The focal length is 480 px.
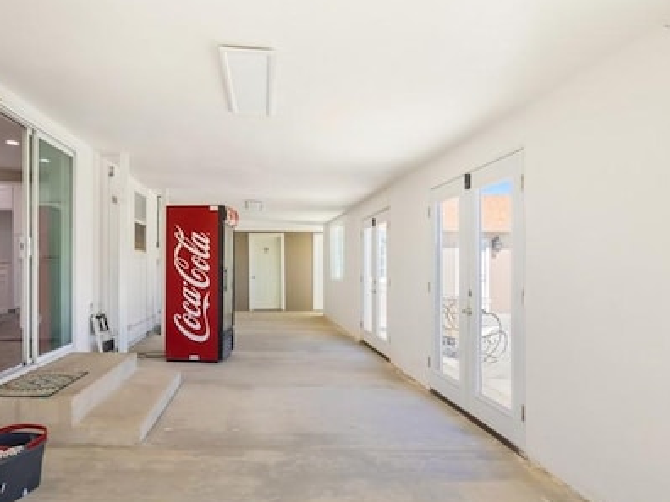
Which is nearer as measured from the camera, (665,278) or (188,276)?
(665,278)

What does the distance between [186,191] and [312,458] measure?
588cm

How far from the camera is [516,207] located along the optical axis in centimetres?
356

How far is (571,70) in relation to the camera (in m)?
2.94

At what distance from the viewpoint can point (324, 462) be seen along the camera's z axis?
9.89ft

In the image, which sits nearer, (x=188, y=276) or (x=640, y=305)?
(x=640, y=305)

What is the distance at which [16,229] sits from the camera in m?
5.64

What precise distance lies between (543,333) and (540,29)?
1.75m

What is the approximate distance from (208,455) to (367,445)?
3.61 ft

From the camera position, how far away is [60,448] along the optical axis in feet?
9.29

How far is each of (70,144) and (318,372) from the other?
368 cm

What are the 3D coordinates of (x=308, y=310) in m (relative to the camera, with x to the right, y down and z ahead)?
(-0.82, 1.68, 13.60)

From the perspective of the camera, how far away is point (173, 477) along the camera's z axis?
2595 millimetres

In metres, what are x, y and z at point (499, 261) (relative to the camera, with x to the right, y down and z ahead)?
(1.20, 0.08, 3.88)

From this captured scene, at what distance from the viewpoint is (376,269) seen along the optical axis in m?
7.71

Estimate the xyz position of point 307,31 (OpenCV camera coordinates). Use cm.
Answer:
(-15, -107, 240)

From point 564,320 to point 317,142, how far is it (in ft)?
8.32

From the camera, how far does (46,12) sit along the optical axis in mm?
2094

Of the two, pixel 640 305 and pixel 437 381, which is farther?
pixel 437 381

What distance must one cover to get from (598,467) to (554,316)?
2.73ft

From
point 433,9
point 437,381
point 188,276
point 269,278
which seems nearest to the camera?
point 433,9

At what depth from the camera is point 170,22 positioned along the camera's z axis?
2.24 m

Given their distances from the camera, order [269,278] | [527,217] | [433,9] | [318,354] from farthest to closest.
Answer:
[269,278], [318,354], [527,217], [433,9]
